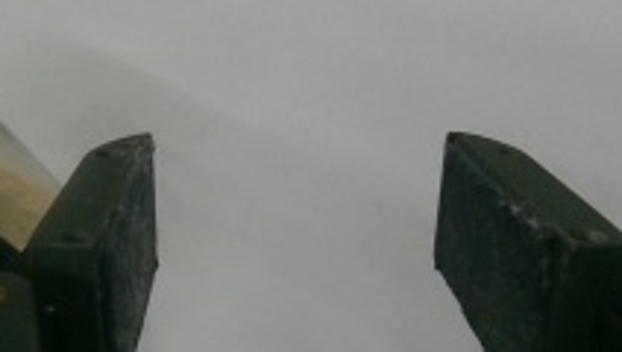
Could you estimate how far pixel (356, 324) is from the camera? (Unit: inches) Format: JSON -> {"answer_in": 6.9}
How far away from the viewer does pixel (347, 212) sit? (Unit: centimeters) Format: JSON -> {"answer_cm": 19.2}
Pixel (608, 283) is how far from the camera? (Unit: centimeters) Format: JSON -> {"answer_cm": 7.5}
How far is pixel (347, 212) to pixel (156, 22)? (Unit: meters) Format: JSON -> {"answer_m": 0.117}
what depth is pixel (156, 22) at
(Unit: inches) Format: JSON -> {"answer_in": 9.8}
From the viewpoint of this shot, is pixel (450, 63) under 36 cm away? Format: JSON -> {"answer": true}
